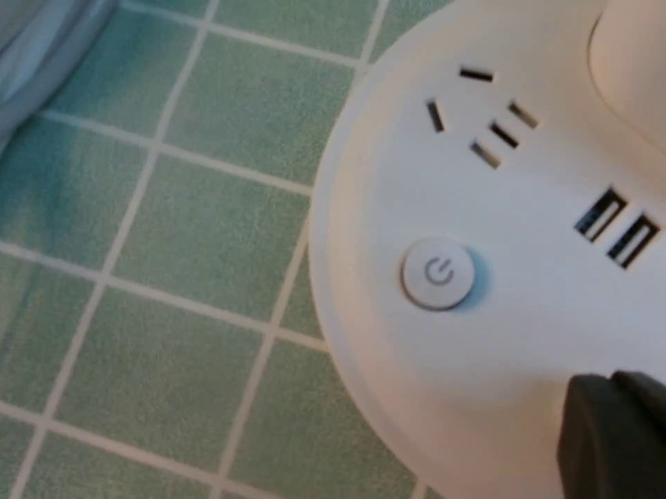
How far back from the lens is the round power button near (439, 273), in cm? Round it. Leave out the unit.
13
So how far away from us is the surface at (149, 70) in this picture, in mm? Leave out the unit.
182
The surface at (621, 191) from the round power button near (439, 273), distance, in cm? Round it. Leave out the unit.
4
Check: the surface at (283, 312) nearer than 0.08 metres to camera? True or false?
false
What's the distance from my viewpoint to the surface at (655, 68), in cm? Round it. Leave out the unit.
11
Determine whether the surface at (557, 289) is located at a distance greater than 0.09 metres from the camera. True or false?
true
